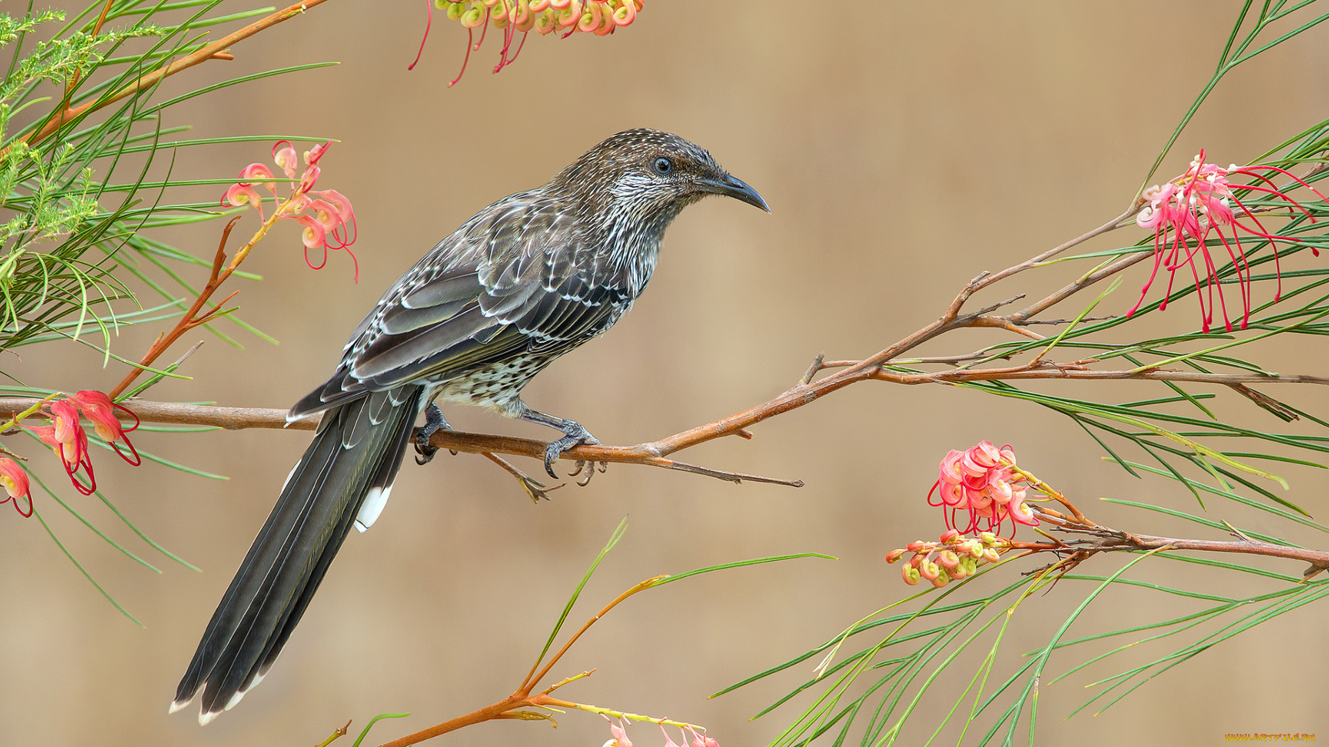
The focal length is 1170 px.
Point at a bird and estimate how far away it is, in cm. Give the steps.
Location: (452, 357)
Opposite edges: (170, 709), (670, 135)
Size in pixels = √((670 − 170)² + (709 − 135)²) = 761 px
True size ≈ 23.5 cm
Distance from the camera = focal length × true size ÷ size in pixels = 1170 × 23.5 ÷ 761 = 36.1 cm
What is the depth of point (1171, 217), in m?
0.25
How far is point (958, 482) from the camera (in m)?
0.26
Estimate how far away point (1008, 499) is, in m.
0.25
